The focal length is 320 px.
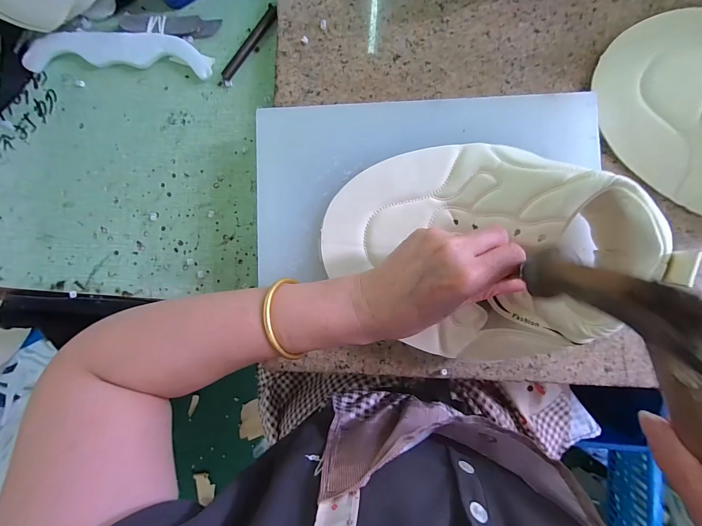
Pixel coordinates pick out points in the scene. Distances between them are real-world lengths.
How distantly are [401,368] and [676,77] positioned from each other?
345 millimetres

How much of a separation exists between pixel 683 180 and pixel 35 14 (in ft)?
1.979

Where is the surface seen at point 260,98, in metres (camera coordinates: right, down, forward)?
(-0.094, -0.170, 0.335)

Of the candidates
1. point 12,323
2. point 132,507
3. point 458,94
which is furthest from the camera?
point 12,323

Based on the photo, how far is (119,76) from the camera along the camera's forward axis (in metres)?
0.337

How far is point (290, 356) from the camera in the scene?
231 mm

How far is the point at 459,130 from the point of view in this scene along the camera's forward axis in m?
0.282

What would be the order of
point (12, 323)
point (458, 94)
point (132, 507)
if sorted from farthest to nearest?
point (12, 323), point (458, 94), point (132, 507)

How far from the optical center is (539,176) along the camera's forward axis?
0.238 m

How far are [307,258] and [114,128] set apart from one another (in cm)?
25.9

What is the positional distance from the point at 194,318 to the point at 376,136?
0.210 m

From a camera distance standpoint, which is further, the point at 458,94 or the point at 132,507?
the point at 458,94

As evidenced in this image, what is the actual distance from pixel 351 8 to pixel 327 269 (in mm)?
260

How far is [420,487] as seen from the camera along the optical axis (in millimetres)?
198

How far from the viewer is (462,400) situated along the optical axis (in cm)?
36.9

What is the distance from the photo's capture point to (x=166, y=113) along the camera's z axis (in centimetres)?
33.7

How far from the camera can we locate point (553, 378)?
292mm

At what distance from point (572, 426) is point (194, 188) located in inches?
20.96

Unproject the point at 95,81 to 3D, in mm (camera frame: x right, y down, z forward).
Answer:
(-268, -190, 338)

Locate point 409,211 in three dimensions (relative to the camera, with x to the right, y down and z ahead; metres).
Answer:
(0.049, -0.044, 0.273)

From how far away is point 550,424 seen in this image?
0.402m

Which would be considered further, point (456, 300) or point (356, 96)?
point (356, 96)

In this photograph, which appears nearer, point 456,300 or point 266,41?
point 456,300
